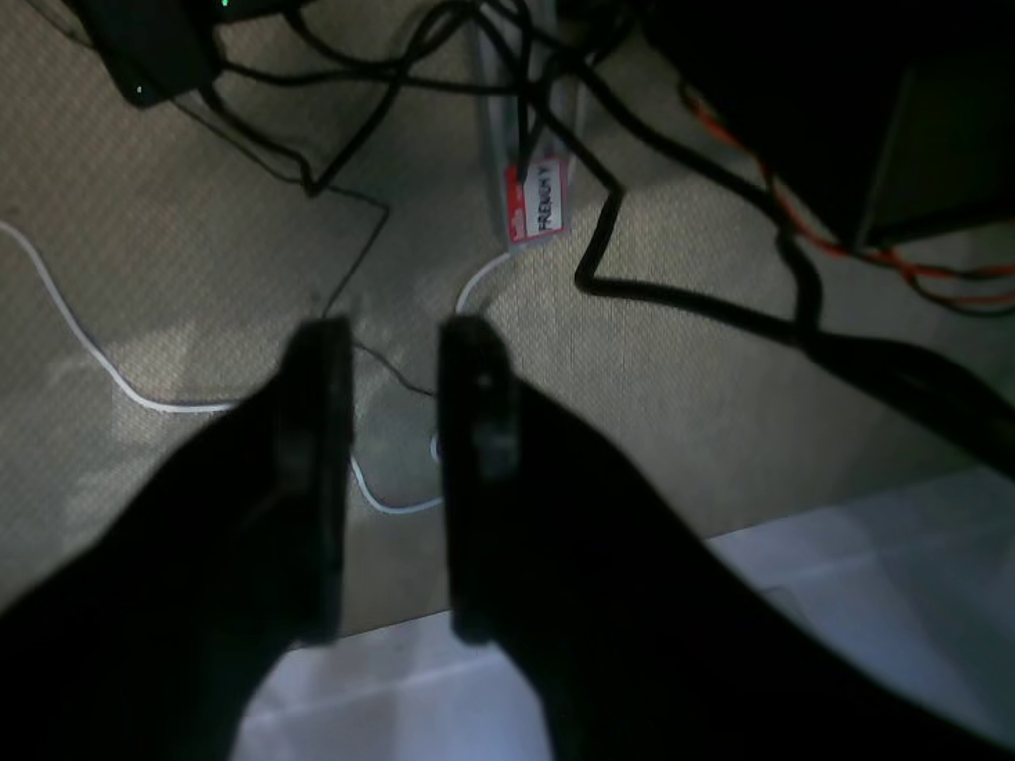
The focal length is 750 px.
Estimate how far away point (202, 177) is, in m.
0.438
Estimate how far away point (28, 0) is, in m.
0.368
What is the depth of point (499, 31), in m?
0.406
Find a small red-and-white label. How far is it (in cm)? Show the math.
Pixel: (533, 201)
Endpoints: (535, 161), (535, 238)
Size in the image = 238 - 161 = 77 px
Actual size ~ 5.0 cm
Depth = focal length * actual size / size in the image = 750 * 5.0 / 77 = 48.7 cm
